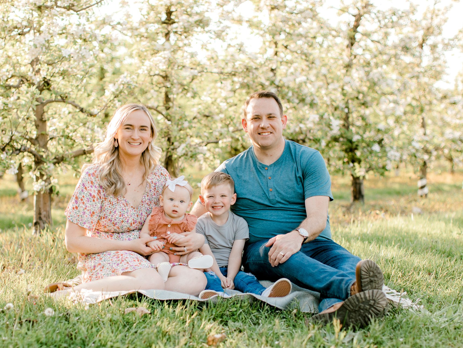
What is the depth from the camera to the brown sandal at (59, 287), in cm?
329.1
